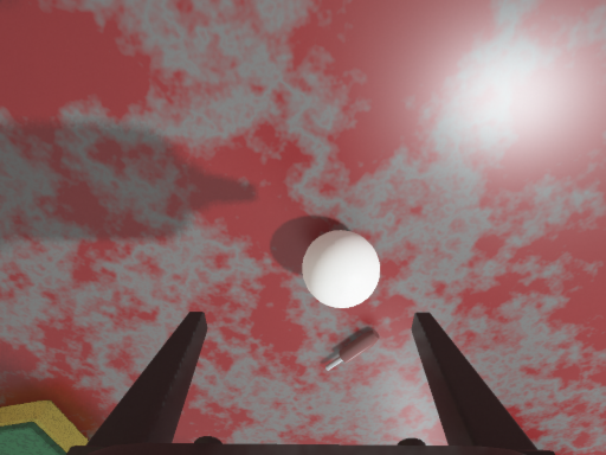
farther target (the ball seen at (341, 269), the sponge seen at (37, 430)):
sponge
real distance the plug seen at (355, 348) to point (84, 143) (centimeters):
21.0
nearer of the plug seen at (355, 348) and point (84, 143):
point (84, 143)
